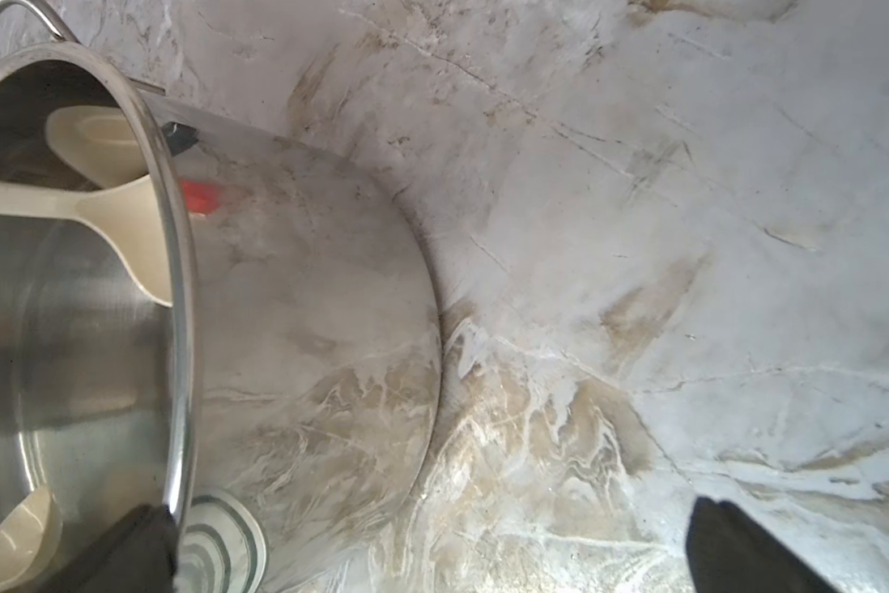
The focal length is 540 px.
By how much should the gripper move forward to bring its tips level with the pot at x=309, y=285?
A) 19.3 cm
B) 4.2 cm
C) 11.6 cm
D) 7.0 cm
C)
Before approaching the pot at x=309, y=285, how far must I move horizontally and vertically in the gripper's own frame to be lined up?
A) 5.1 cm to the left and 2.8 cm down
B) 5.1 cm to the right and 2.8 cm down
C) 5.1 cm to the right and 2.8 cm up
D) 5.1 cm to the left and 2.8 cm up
A)
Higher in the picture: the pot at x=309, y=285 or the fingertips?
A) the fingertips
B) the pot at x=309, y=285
B)
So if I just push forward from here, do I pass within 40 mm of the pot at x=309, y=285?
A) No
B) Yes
A)
